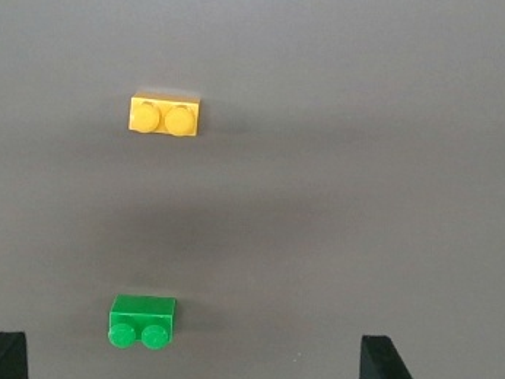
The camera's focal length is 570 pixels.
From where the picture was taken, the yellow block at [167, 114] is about 51.8 cm away.
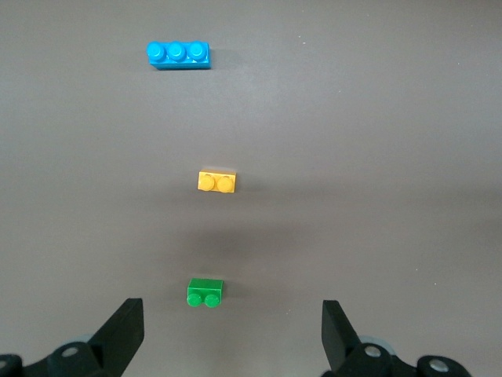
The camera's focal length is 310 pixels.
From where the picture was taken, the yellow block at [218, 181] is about 51.8 cm away.
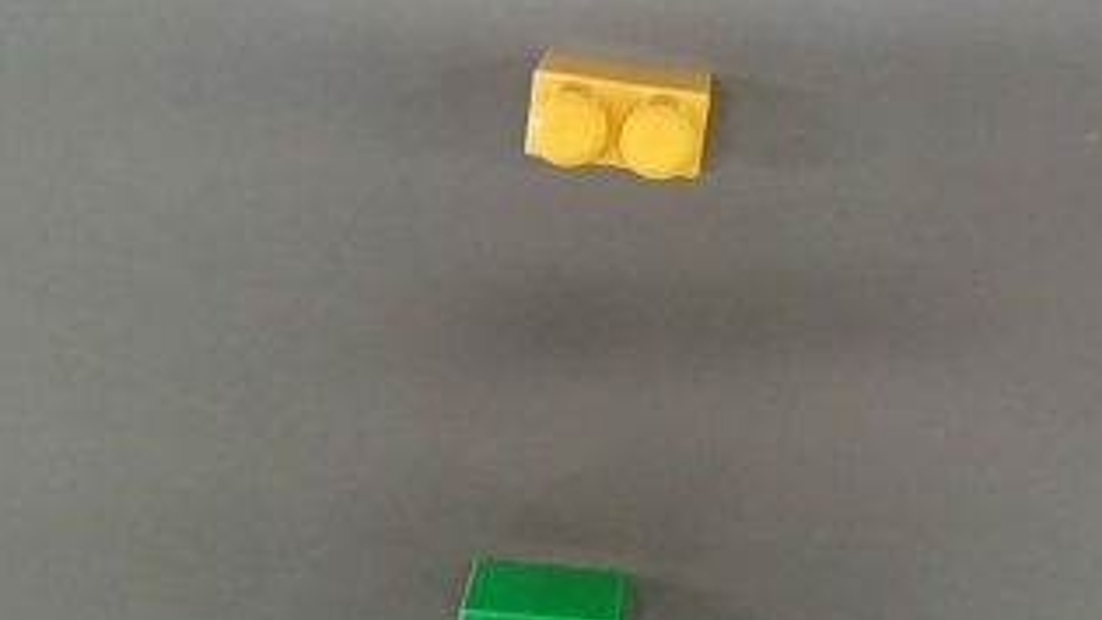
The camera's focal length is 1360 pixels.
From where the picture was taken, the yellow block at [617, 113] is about 47.9 cm away.
